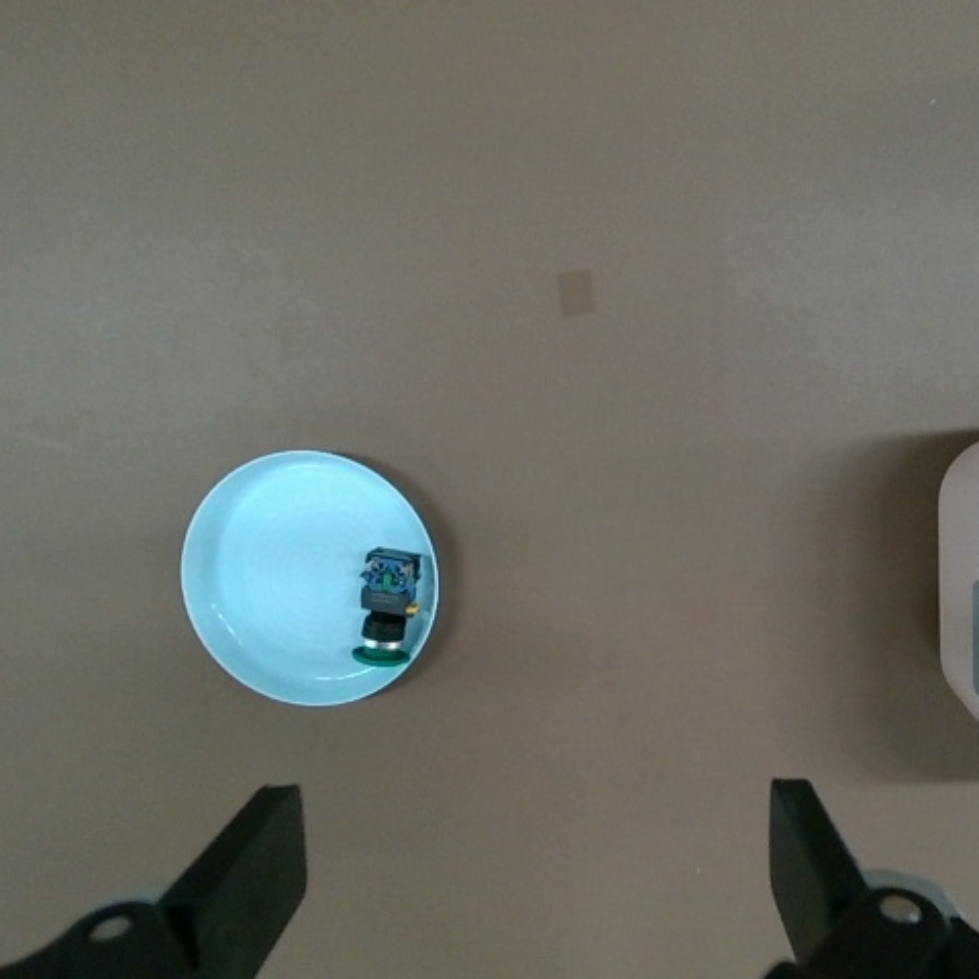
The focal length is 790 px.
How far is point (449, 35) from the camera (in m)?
0.522
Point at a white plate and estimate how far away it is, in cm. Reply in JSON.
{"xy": [284, 531], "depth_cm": 56.7}
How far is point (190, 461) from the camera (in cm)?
56.7
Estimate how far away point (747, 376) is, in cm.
54.4
